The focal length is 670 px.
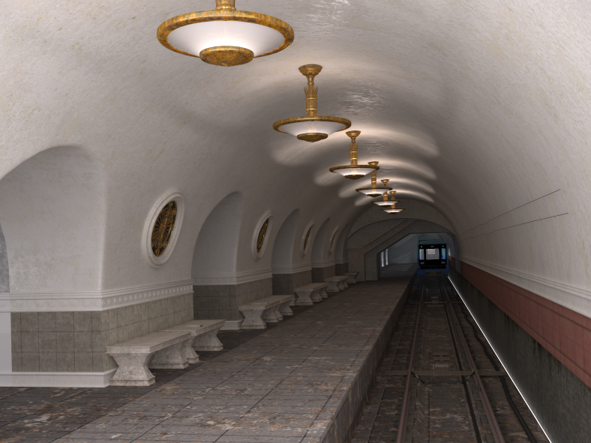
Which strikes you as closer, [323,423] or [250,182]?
[323,423]

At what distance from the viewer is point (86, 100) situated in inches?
263

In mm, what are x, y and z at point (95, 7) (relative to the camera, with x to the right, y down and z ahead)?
(-1636, -1748, 5535)

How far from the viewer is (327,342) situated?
1192 centimetres

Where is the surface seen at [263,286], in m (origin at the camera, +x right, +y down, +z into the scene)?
(-0.80, 1.65, 16.73)

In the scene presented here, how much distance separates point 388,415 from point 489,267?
680 centimetres

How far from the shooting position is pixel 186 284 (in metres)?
11.4

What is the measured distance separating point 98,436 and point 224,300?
8.31m

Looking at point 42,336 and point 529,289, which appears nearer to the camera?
point 42,336

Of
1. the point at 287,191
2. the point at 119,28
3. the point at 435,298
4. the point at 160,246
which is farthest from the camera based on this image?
the point at 435,298

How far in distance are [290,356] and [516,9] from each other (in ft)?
23.6

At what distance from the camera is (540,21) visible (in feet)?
13.8

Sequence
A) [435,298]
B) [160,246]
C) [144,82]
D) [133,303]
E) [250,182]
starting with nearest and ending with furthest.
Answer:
[144,82] → [133,303] → [160,246] → [250,182] → [435,298]

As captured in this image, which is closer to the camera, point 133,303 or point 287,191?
point 133,303

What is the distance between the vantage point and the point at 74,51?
591cm

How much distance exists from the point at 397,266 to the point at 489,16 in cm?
5467

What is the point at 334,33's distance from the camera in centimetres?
716

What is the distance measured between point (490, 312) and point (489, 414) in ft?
26.4

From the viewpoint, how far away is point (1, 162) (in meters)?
6.12

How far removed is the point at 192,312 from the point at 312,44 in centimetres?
581

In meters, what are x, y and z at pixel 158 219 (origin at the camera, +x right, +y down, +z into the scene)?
(-2.18, -0.03, 10.62)

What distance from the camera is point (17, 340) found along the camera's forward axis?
8.72 metres

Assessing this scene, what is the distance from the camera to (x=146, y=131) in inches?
322
